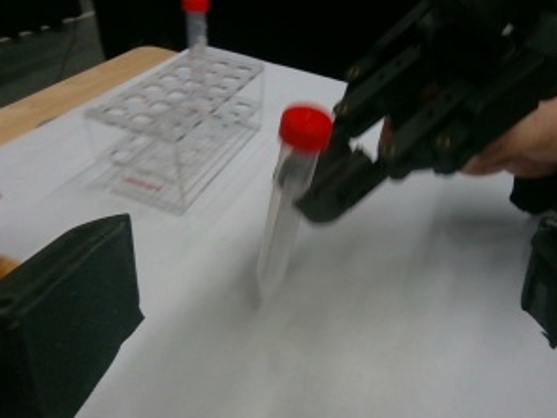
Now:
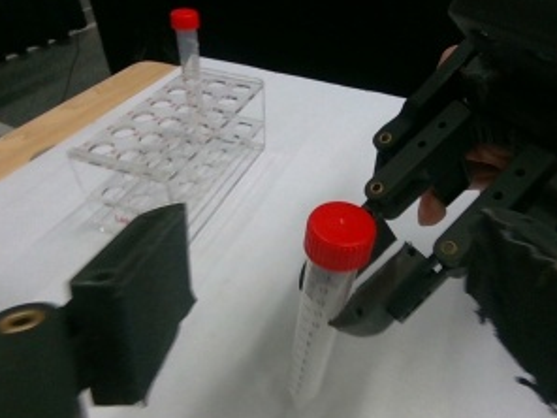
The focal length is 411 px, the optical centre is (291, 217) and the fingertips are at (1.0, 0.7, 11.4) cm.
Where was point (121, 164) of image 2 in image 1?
[134, 124]
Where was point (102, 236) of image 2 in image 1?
[108, 195]
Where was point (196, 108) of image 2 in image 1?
[201, 83]
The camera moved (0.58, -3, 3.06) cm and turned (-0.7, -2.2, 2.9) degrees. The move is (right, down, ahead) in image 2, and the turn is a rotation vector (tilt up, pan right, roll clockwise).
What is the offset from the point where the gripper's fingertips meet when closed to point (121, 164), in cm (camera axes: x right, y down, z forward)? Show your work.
Match in image 1: (134, 124)
Lens distortion: small
Corrected for the turn = (134, 124) rotated by (0.7, 2.2, -2.9) degrees = (147, 128)
Shift in y = 128 − 164 = -36 px
Pixels from centre = 128 − 217 = -89 px
Depth = (focal length × move down − pixels from centre × move ahead) / shift = (411 × (-3) − (-89) × 3.06) / (-36) = (-1233 − (-272.34)) / (-36) = -960.66 / (-36) = 26.7 cm
Right of the camera = (x − centre x) × depth / focal length = (121 − 291) × 26.7 / 411 = -11.0 cm
Down from the camera = (y − centre y) × depth / focal length = (164 − 217) × 26.7 / 411 = -3.4 cm
From the fingertips = (right, down, depth) − fingertips = (-11.0, -3.4, 26.7) − (1.0, 0.7, 11.4) = (-12.0, -4.1, 15.3) cm
Between the fingers? no
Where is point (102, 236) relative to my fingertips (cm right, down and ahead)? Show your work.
Match in image 1: (108, 195)
Lens distortion: small
Corrected for the turn = (108, 195) rotated by (0.7, 2.2, -2.9) degrees = (126, 199)
Shift in y = 199 − 236 = -37 px
Pixels from centre = 199 − 217 = -18 px
Depth = (focal length × move down − pixels from centre × move ahead) / shift = (411 × (-3) − (-18) × 3.06) / (-37) = (-1233 − (-55.08)) / (-37) = -1177.92 / (-37) = 31.8 cm
Right of the camera ≈ -14.8 cm
Down from the camera ≈ 1.5 cm
From the fingertips = (right, down, depth) − fingertips = (-14.8, 1.5, 31.8) − (1.0, 0.7, 11.4) = (-15.8, 0.8, 20.4) cm
Between the fingers? no
